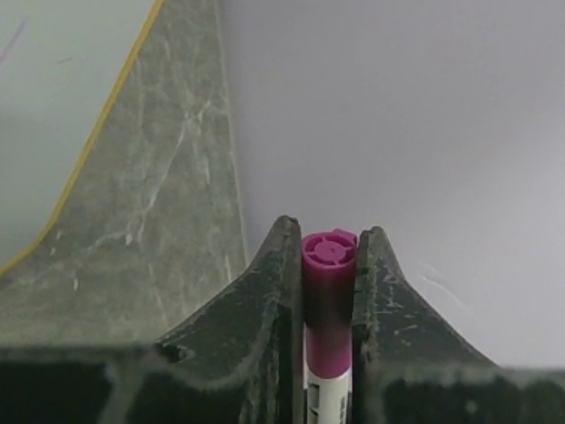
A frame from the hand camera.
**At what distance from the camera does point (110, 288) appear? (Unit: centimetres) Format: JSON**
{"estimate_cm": 55.2}

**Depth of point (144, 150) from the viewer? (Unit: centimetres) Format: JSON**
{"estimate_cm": 62.7}

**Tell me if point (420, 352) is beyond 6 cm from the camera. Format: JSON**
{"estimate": true}

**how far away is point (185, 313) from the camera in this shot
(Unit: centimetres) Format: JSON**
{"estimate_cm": 63.4}

